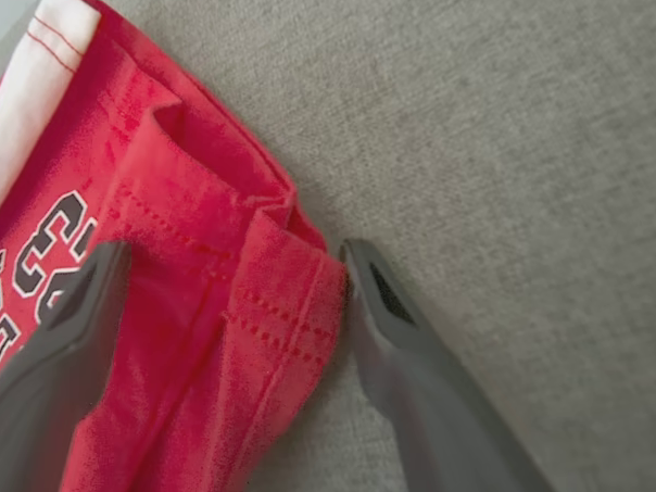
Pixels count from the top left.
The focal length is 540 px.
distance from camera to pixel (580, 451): 0.069 m.
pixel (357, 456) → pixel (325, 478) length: 0.008 m.
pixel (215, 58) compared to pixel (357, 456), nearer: Pixel (357, 456).
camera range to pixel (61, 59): 0.145 m.
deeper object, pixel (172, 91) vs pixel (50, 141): Pixel (50, 141).
